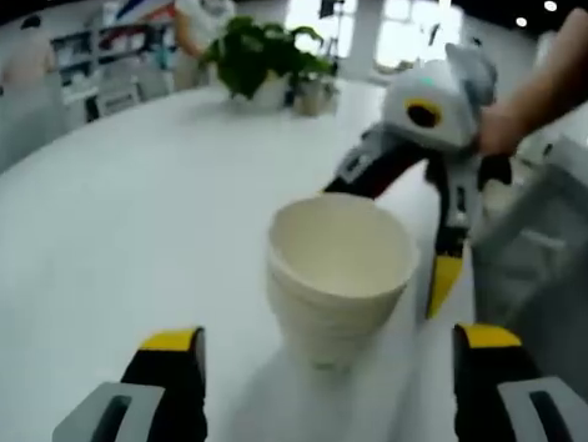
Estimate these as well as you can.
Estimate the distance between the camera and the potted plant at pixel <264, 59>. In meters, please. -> Roughly 0.613 meters from the viewpoint.
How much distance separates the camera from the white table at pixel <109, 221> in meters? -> Roughly 0.302 meters.
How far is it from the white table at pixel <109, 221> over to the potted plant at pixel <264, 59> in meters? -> Roughly 0.557 meters in a straight line.
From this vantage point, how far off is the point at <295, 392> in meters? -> I'd estimate 0.161 meters.
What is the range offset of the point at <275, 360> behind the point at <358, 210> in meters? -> Something like 0.035 meters.
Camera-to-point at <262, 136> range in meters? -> Around 0.570 meters.
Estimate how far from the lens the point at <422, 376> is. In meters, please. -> The depth is 0.165 meters.
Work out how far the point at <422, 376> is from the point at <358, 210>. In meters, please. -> My estimate is 0.145 meters.
